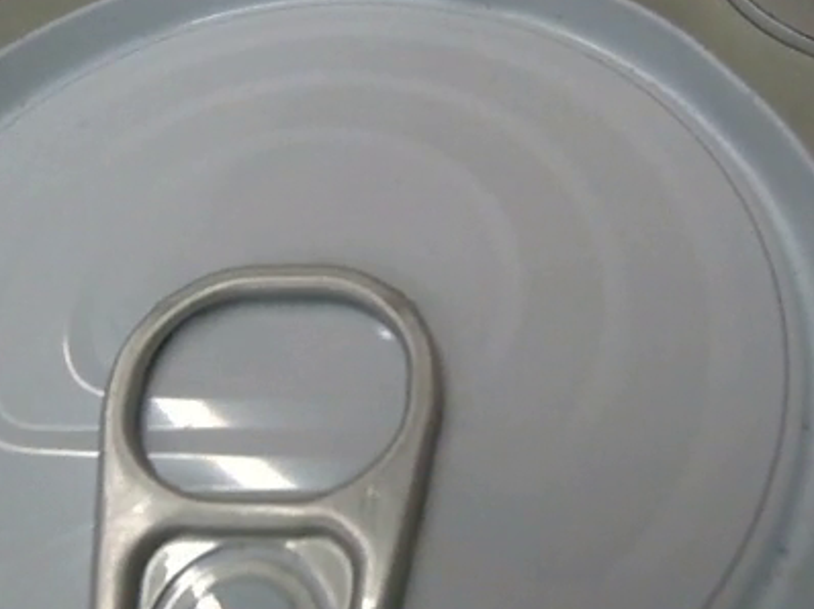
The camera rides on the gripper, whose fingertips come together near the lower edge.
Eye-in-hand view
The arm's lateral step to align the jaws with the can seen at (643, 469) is 2 cm right.
